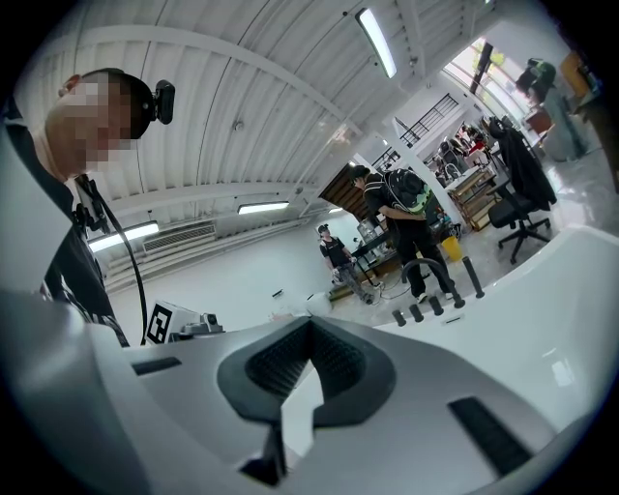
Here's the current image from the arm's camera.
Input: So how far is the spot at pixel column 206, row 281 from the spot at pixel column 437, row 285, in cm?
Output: 304.2cm
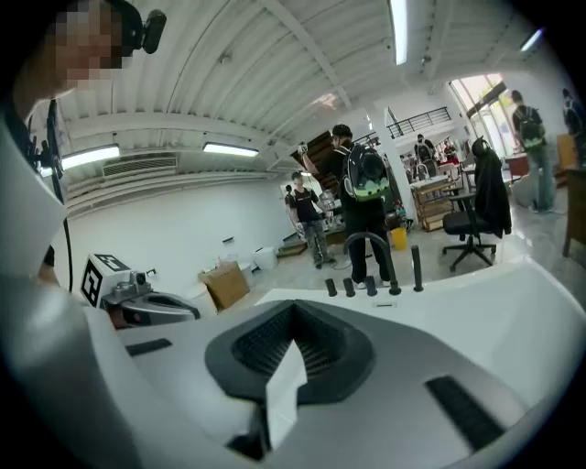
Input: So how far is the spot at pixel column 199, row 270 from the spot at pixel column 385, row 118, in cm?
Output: 876.6cm
